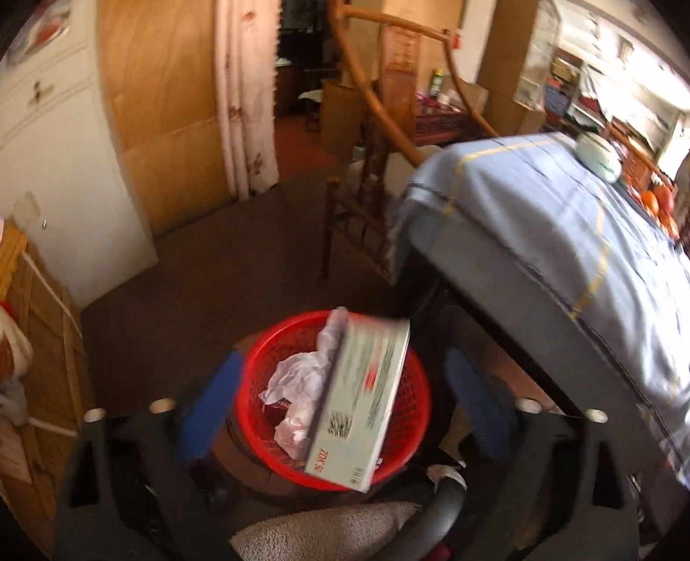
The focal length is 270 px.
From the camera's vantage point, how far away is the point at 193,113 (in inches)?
39.42

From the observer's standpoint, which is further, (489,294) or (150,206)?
(150,206)

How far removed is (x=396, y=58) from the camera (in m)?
0.604

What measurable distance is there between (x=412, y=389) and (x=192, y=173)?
1.452 meters

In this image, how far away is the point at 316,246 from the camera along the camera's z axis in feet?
3.949

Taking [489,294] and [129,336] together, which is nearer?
[489,294]

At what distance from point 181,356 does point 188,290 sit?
293mm

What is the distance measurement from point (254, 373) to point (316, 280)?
80.8 centimetres

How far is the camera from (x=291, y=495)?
30.8 centimetres

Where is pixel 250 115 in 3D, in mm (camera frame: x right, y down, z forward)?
(-493, -858, 1165)

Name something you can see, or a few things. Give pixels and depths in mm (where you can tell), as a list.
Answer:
- red basket (416, 416): 268 mm
- medicine box (361, 401)
- wooden chair (372, 178): 615 mm

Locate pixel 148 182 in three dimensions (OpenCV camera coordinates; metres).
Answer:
(-1.002, -0.491, 1.049)

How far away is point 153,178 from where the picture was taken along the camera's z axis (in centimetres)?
105.8

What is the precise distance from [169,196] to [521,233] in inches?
60.23

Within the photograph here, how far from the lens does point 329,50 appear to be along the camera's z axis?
93.48 inches

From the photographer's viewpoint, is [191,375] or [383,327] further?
[191,375]

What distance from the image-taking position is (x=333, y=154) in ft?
6.690

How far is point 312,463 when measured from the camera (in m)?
0.236
